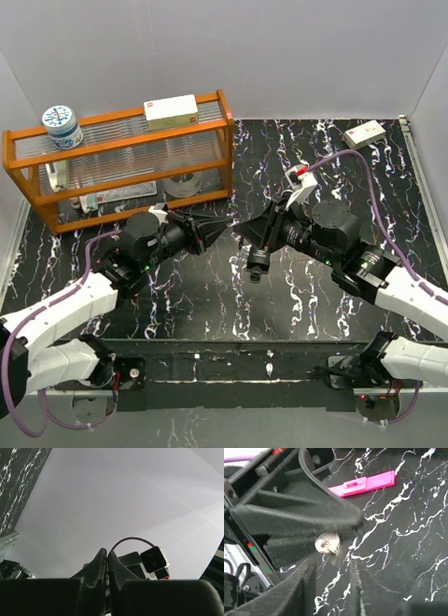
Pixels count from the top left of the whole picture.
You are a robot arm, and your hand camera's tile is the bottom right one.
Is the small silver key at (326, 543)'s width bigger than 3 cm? no
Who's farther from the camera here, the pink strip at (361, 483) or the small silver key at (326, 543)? the pink strip
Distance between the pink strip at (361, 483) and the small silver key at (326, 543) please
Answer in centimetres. ~34.7 cm
